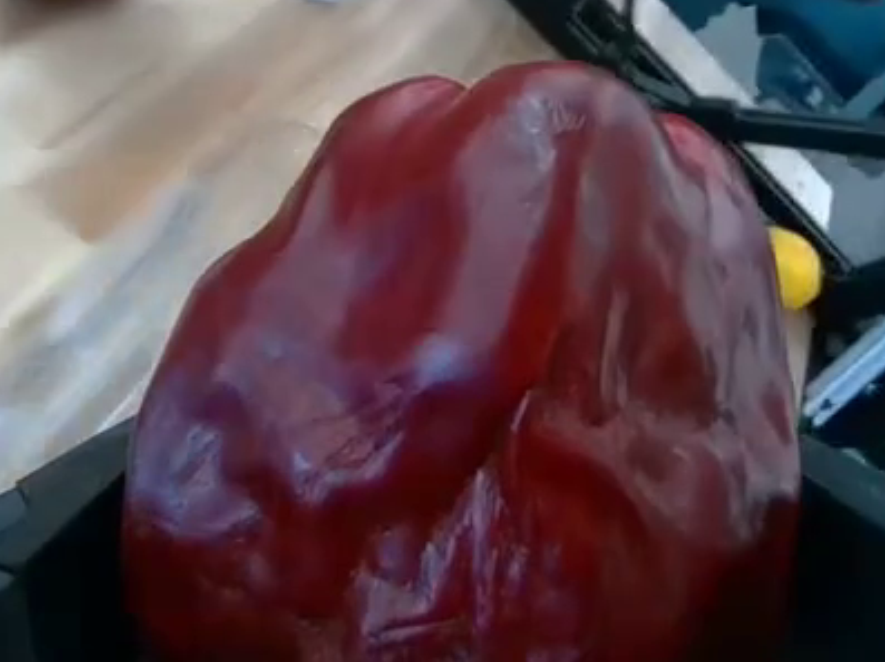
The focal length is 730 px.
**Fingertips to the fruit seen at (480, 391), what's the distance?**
4.6 cm away.

